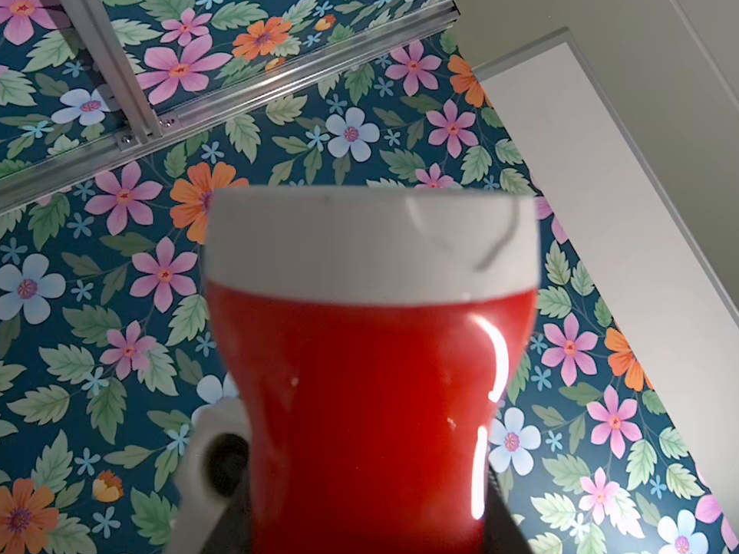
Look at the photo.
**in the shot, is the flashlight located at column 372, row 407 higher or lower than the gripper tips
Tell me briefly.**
The flashlight located at column 372, row 407 is higher in the shot.

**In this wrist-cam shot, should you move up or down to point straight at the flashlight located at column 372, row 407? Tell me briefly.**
Move up in the image.

